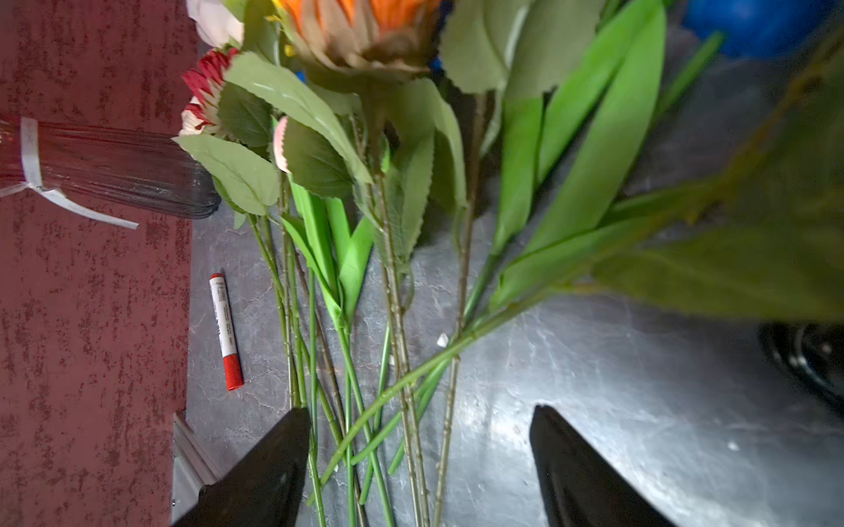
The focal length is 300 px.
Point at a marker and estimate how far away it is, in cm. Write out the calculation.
Pixel: (218, 282)
Opposite edges: (215, 273), (236, 389)
Size in pixels = √((236 − 215)² + (389 − 273)²) = 118 px
True size ≈ 14.3 cm
Depth = focal length × true size / size in pixels = 300 × 14.3 / 118 = 36.4 cm
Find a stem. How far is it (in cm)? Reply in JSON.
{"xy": [441, 487], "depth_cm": 18.5}
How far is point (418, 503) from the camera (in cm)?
19.1
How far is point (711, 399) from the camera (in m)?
0.113
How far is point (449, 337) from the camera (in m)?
0.184
